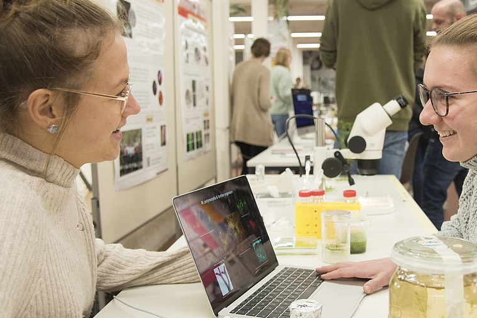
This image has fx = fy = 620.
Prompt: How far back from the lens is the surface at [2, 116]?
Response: roughly 826 millimetres

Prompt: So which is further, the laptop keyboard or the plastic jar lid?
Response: the laptop keyboard

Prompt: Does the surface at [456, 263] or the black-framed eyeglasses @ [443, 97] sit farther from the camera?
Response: the black-framed eyeglasses @ [443, 97]

